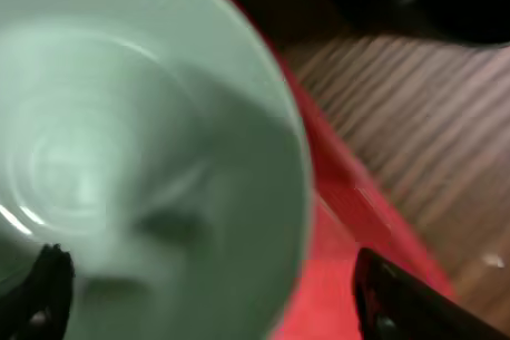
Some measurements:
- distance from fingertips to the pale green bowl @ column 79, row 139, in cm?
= 6.0
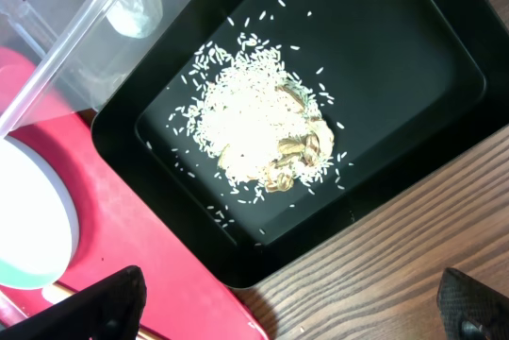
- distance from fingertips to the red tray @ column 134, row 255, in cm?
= 28.9
